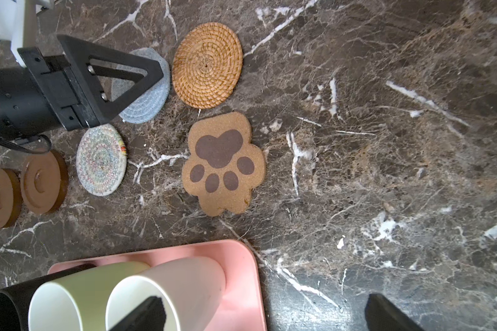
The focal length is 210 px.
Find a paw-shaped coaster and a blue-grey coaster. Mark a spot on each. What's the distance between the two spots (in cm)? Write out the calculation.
Paw-shaped coaster: at (224, 166), depth ~ 26.9 cm
Blue-grey coaster: at (141, 111), depth ~ 30.9 cm
Offset across the image ~ 15.2 cm
Depth offset = 30.9 - 26.9 = 4.0 cm
Straight-line distance = sqrt(offset across the image**2 + depth offset**2) = sqrt(15.2**2 + 4.0**2) = 15.7 cm
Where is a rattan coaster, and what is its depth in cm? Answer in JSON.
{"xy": [208, 59], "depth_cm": 28.1}
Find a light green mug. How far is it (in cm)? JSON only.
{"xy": [59, 327], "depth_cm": 23.6}
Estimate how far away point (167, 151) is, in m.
0.302
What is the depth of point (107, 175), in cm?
32.6
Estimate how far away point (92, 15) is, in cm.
35.4
